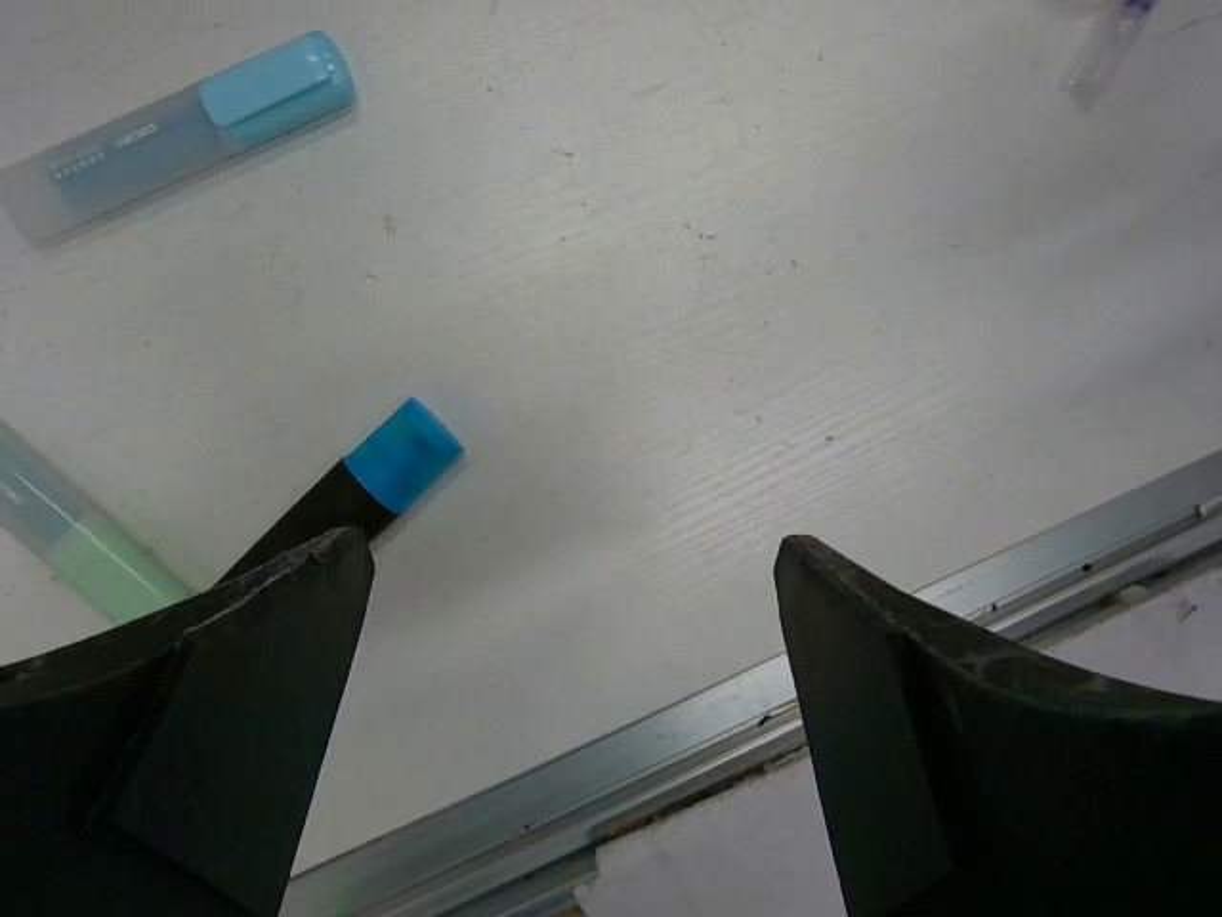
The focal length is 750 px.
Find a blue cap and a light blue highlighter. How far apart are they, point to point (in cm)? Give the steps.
Blue cap: pixel (409, 449), depth ~ 25.3 cm
Light blue highlighter: pixel (273, 94), depth ~ 23.6 cm
Gap across the image ~ 11.9 cm
Depth gap = 25.3 - 23.6 = 1.7 cm
Total distance = sqrt(gap across the image**2 + depth gap**2) = sqrt(11.9**2 + 1.7**2) = 12.0 cm
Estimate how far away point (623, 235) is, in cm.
26.6
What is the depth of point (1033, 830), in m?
0.062
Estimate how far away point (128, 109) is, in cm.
24.8
